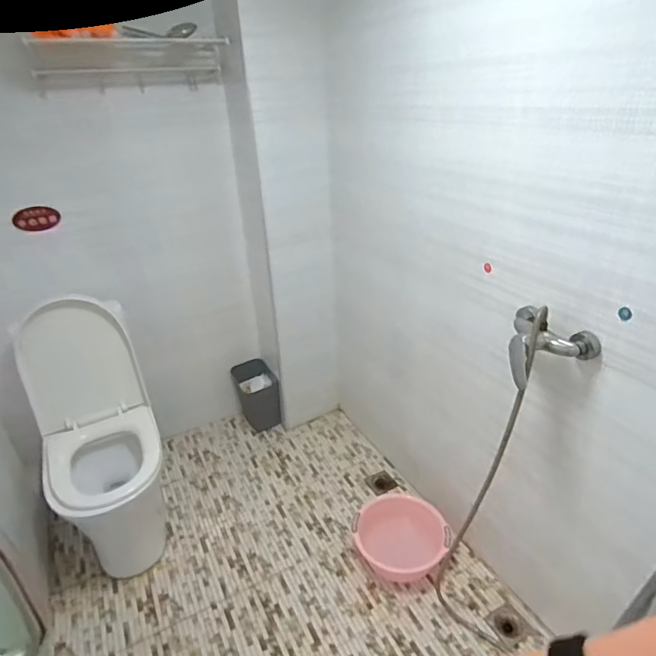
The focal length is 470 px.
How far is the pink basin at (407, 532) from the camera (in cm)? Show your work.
Opposite edges: (353, 537), (451, 537)
True span: about 31.0 cm
Apparent span = 451 - 353 = 98 px
Distance = focal length * true span / apparent span = 470 * 31.0 / 98 = 148.7 cm
